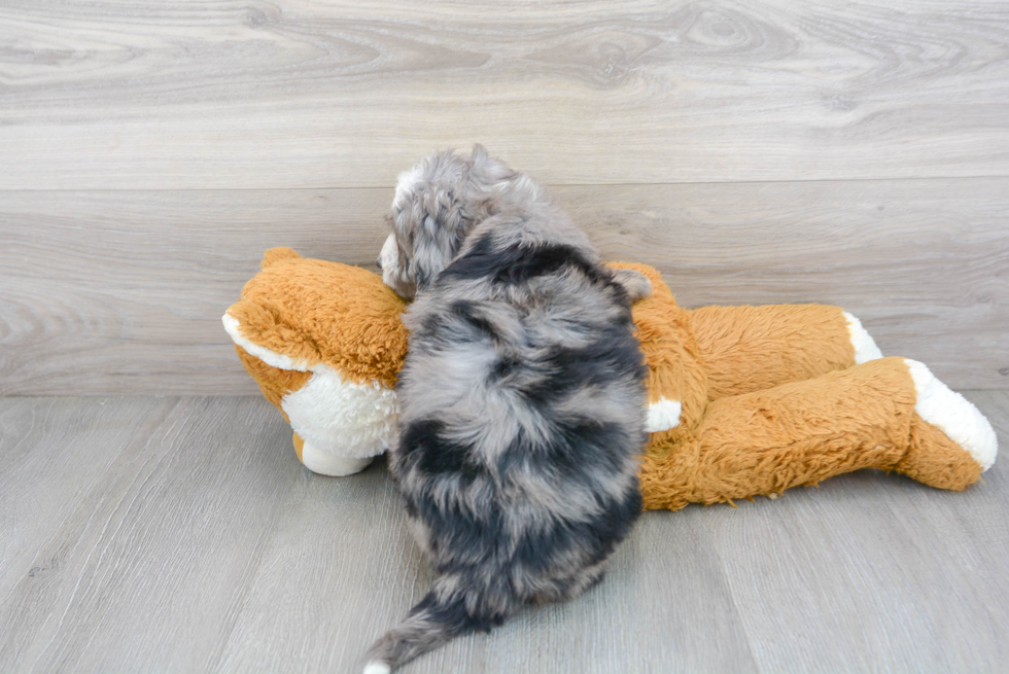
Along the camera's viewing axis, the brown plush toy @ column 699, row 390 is 66.4 centimetres out.
